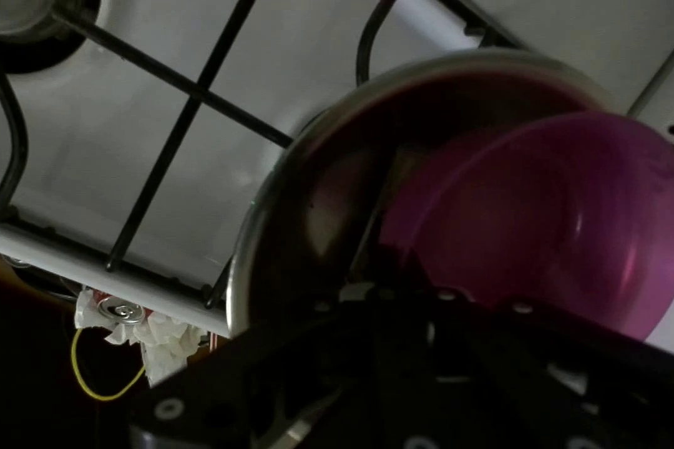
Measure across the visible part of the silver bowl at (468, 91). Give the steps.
Physical size ≈ 12.4 cm
Edges: (231, 267), (542, 56)
Size in the image = √((542 − 231)² + (267 − 56)²) = 376 px
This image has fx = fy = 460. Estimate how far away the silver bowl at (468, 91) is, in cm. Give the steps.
Distance = focal length × physical size ÷ size in the image = 460 × 12.4 ÷ 376 = 15.2 cm
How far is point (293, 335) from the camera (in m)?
0.11
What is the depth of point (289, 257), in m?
0.18
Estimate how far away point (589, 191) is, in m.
0.18
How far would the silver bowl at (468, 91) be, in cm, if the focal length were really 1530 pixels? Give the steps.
Distance = focal length × physical size ÷ size in the image = 1530 × 12.4 ÷ 376 = 50.5 cm
